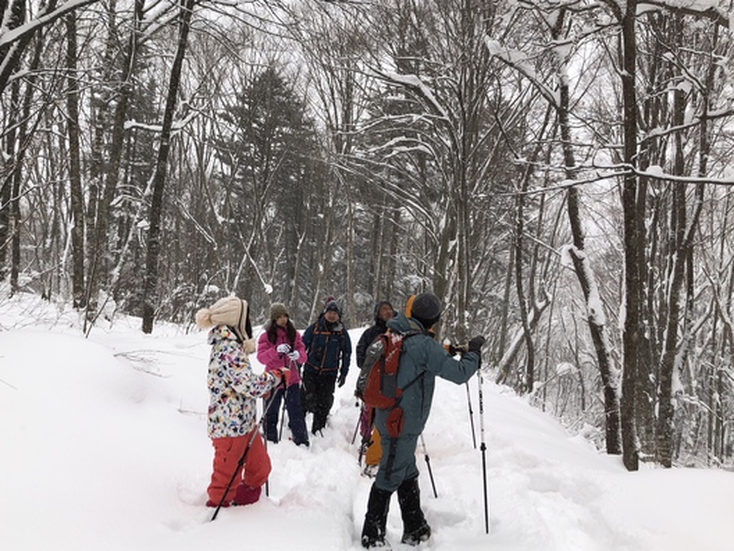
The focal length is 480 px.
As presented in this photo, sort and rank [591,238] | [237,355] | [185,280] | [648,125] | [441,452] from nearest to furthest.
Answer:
[237,355]
[441,452]
[648,125]
[591,238]
[185,280]

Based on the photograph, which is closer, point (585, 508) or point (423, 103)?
point (585, 508)

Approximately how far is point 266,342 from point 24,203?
19.8 metres

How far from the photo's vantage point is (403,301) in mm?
27095

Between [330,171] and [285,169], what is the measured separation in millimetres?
6146

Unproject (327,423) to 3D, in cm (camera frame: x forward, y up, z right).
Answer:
(718, -222, -60)

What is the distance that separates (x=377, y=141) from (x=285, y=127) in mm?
7864

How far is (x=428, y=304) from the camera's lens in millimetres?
3832

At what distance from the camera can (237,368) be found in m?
4.02

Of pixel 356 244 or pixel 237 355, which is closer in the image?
pixel 237 355

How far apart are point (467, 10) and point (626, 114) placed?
4.70 m

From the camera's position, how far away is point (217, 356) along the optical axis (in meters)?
4.02

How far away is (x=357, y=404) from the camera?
6918 mm

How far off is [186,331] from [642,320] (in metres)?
9.86

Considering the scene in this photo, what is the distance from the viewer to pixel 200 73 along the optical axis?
57.2 feet

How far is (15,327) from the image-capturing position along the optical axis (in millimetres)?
6299

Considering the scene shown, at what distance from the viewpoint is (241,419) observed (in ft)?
13.1

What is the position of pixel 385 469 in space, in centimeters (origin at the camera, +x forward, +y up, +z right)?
(370, -149, 14)

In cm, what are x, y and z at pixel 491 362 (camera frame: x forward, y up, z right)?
(1972, -355, 507)

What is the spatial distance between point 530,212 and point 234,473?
15.9 m

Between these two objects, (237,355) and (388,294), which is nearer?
(237,355)

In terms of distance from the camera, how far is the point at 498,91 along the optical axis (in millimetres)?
10496

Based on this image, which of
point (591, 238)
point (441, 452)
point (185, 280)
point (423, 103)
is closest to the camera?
point (441, 452)
